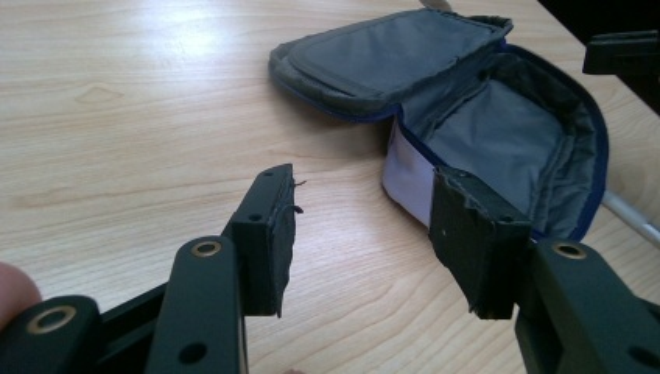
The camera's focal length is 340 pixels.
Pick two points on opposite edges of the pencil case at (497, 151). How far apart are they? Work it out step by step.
Physical span ≈ 21.1 cm
Opposite edges: (358, 24), (584, 231)
Span in the image = √((584 - 358)² + (231 - 24)²) = 306 px
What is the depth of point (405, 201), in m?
0.20
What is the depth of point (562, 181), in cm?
25.1
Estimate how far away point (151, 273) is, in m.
0.14
